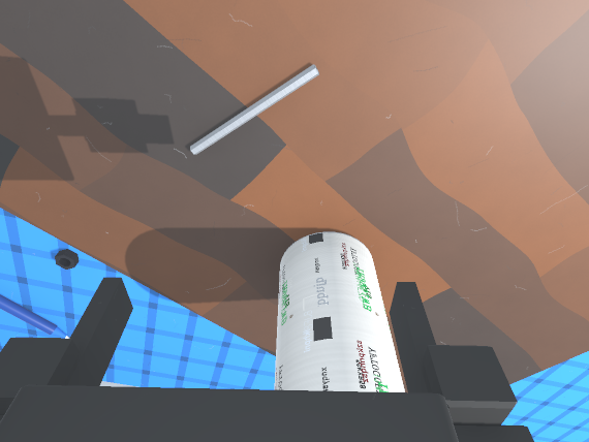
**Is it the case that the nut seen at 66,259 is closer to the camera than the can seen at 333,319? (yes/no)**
no

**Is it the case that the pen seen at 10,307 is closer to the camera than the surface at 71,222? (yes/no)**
no

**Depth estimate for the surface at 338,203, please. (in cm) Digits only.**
24.4

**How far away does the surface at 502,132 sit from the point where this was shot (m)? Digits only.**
0.217

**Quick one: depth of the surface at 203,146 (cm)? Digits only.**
21.5

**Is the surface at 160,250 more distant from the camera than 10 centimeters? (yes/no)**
yes

